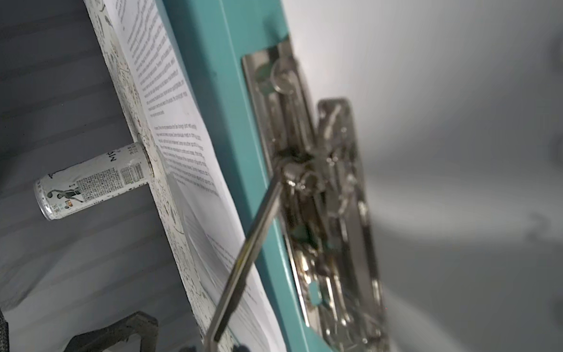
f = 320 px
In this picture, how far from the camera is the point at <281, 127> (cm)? 8.4 cm
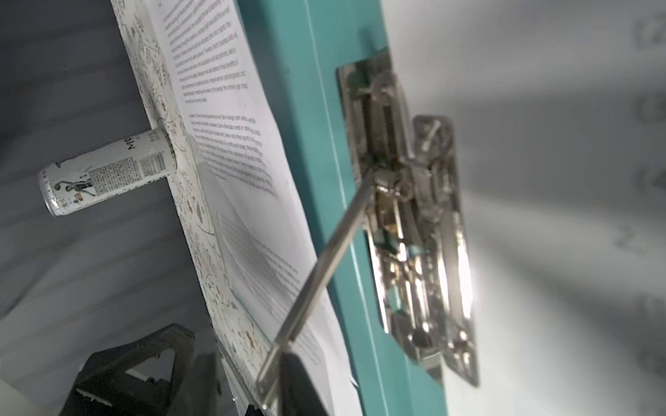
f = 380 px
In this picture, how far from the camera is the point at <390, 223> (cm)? 11.6 cm
